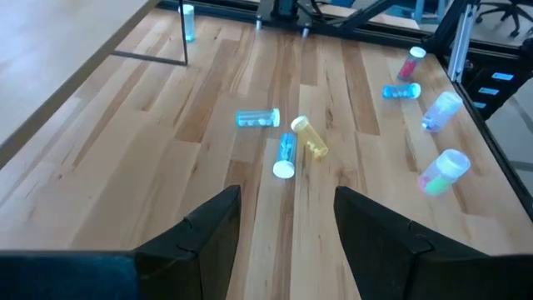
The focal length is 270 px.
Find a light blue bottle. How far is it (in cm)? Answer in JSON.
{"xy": [404, 91], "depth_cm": 48.4}
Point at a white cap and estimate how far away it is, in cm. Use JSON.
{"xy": [284, 167], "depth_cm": 33.7}
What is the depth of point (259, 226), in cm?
30.4
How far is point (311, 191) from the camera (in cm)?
34.2
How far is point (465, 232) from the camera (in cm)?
32.8
